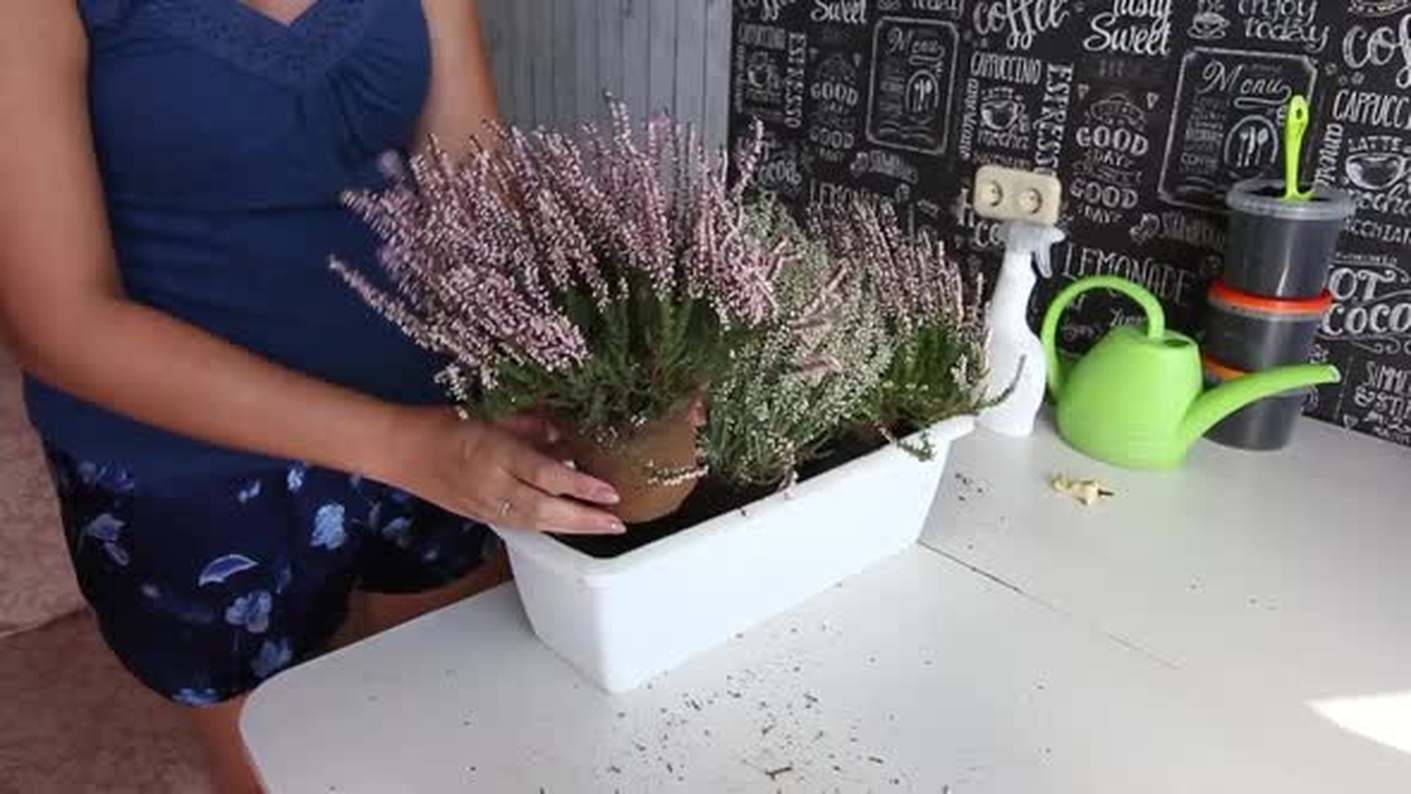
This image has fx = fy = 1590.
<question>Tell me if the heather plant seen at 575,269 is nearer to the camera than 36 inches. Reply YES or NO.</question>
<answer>NO</answer>
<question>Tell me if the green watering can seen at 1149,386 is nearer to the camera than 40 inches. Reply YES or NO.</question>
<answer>NO</answer>
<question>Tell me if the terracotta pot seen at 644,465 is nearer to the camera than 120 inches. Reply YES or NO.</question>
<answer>YES</answer>
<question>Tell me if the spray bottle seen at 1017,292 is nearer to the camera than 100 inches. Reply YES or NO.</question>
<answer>YES</answer>
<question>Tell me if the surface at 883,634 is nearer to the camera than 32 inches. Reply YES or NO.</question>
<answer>NO</answer>
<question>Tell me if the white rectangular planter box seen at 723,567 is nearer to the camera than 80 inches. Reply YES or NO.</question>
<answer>YES</answer>
